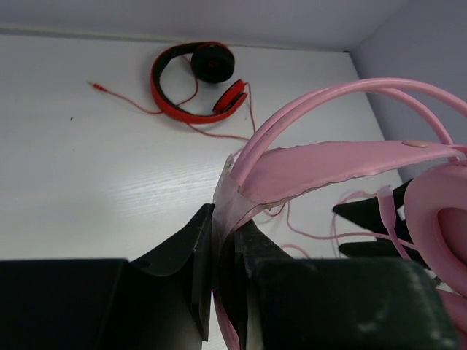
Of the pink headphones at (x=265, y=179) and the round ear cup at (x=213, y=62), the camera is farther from the round ear cup.
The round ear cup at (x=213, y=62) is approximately 0.088 m in width.
